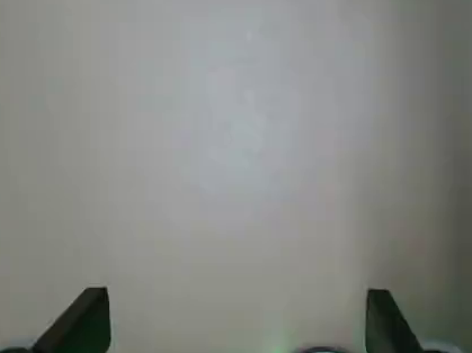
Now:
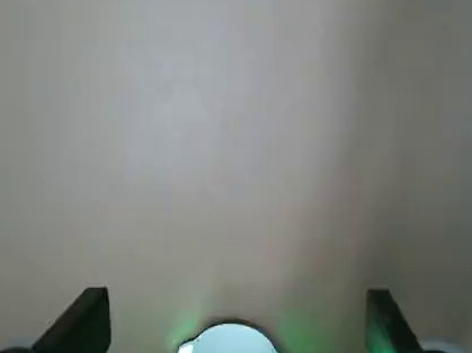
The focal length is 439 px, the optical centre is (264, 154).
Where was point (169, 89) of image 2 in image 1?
[194, 144]
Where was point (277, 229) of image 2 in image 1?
[336, 253]
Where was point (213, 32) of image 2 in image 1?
[219, 79]
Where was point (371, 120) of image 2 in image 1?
[403, 124]
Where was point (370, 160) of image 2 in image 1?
[413, 164]
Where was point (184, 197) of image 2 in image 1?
[236, 241]
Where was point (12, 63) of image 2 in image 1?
[50, 156]
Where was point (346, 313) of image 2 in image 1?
[431, 321]
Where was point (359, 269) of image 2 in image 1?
[433, 275]
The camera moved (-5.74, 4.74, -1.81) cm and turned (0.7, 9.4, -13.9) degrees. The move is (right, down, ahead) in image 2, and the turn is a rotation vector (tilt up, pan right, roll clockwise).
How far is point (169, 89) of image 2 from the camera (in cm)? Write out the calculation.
Match in image 1: (194, 144)
Lens distortion: small
Without the rotation = (194, 144) rotated by (-0.7, -9.4, 13.9) degrees = (122, 123)
Shift in x = 122 - 169 = -47 px
Pixels from centre = 122 - 264 = -142 px
Depth = (focal length * move right - pixels from centre * move ahead) / shift = (439 * (-5.74) - (-142) * (-1.81)) / (-47) = (-2519.86 - 257.02) / (-47) = -2776.88 / (-47) = 59.1 cm
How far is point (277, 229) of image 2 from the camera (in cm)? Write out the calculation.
Match in image 1: (336, 253)
Lens distortion: small
Without the rotation = (336, 253) rotated by (-0.7, -9.4, 13.9) degrees = (238, 263)
Shift in x = 238 - 277 = -39 px
Pixels from centre = 238 - 264 = -26 px
Depth = (focal length * move right - pixels from centre * move ahead) / shift = (439 * (-5.74) - (-26) * (-1.81)) / (-39) = (-2519.86 - 47.06) / (-39) = -2566.92 / (-39) = 65.8 cm
